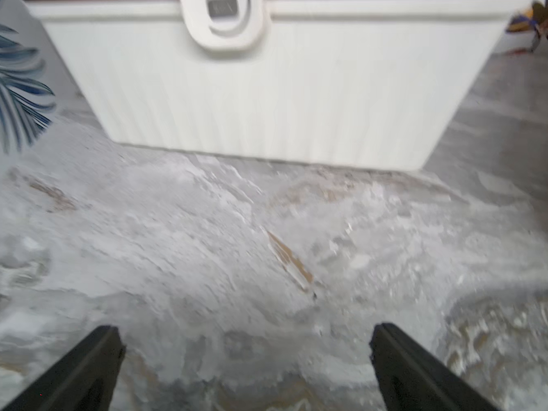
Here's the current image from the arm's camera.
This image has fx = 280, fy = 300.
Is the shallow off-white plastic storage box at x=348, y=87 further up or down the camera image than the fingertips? up
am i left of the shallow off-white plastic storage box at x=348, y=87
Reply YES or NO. YES
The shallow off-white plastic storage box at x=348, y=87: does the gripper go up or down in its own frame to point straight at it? up
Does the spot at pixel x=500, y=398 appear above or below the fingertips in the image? below
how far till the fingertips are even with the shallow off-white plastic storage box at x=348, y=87 13.1 cm
